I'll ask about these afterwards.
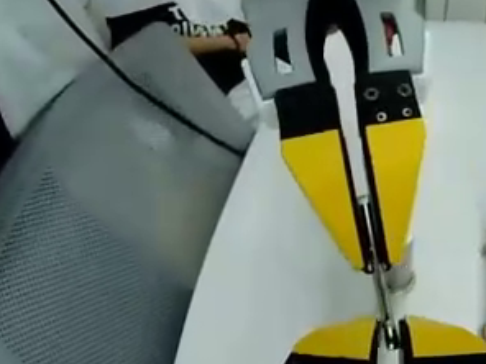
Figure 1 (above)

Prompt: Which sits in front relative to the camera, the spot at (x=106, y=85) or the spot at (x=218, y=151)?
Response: spot at (x=106, y=85)

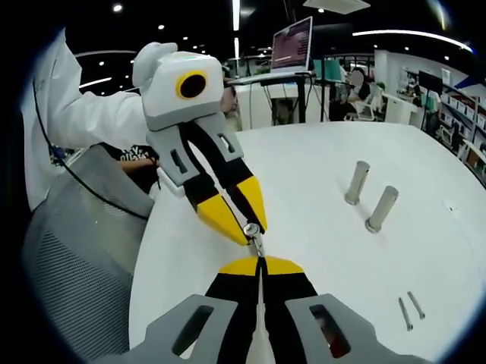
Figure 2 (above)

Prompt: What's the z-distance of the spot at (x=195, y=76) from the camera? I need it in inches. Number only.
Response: 3.8

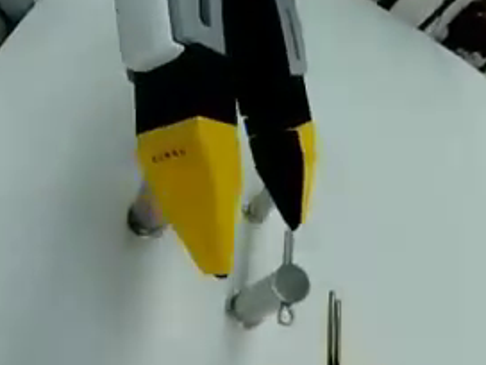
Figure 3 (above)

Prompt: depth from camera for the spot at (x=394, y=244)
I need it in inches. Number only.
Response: 11.6

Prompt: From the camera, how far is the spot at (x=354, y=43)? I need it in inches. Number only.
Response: 16.8

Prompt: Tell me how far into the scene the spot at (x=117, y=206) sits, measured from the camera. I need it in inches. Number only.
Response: 8.9

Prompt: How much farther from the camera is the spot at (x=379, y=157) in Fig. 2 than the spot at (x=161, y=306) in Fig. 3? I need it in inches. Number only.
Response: 3.7

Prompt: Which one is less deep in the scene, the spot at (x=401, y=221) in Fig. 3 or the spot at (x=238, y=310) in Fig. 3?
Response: spot at (x=238, y=310) in Fig. 3

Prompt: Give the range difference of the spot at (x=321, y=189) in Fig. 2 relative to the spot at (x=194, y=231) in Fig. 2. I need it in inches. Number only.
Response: 1.4

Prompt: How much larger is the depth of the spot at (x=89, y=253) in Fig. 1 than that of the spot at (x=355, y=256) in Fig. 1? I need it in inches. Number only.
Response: 6.8

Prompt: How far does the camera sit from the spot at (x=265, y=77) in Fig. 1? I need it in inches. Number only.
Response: 5.1

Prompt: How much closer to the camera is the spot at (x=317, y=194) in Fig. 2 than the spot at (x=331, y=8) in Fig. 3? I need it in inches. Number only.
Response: 8.5

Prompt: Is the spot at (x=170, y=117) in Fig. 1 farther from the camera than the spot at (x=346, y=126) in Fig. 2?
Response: nope

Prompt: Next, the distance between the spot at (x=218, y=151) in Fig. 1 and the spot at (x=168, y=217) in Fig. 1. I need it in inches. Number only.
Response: 3.5

